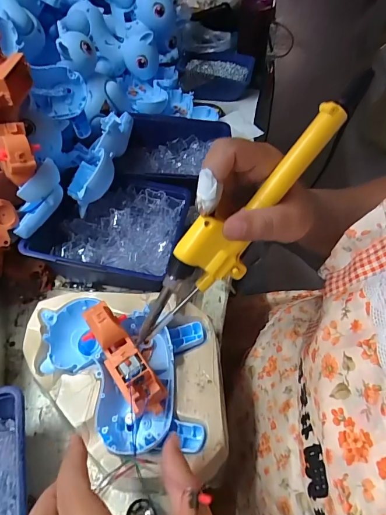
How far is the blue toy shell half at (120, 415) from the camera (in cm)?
31.7
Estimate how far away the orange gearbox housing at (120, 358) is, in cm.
28.4
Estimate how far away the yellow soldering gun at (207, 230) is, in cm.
24.0
